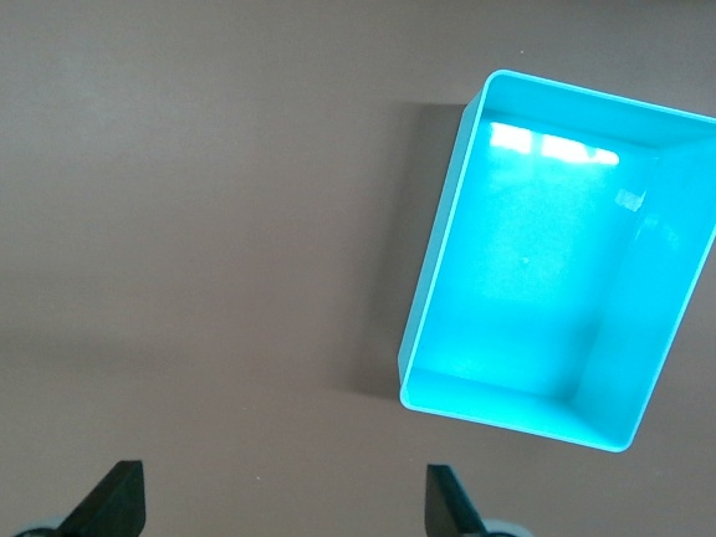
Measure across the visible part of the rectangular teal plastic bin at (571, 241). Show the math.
Real size ~ 31.8 cm
Edges: (520, 431), (609, 94)
Size in pixels = sqrt((609 - 520)**2 + (431 - 94)**2) = 349 px
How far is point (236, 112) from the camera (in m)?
0.515
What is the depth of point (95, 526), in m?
0.117
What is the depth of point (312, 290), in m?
0.555
